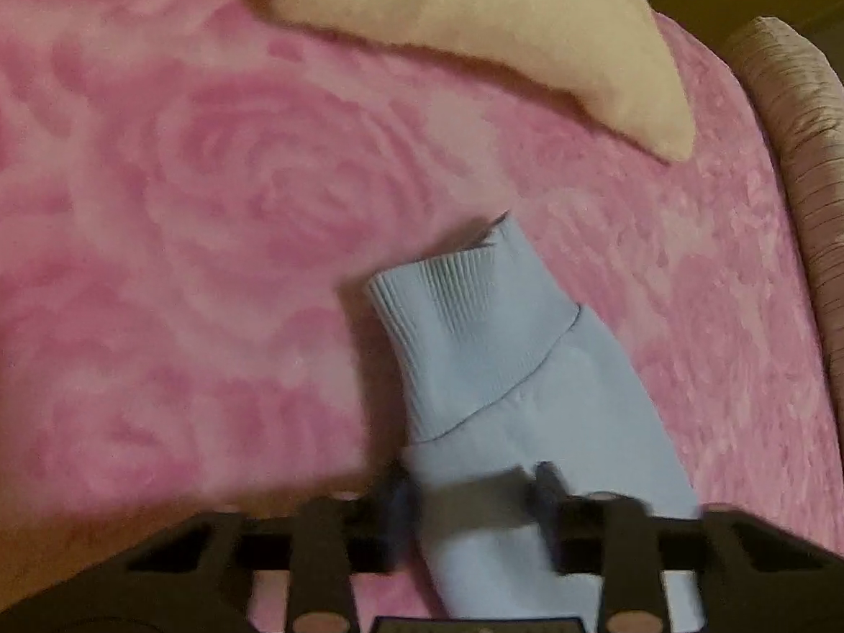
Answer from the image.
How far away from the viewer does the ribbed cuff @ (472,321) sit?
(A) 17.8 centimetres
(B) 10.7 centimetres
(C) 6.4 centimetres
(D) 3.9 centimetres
A
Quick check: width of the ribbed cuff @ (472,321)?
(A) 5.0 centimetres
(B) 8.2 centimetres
A
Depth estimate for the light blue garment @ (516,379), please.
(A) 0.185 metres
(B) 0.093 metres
A
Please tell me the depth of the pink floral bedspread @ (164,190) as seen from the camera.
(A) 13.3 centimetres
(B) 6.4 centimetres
A
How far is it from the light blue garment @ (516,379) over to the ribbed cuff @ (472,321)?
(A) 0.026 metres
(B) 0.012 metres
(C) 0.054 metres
A
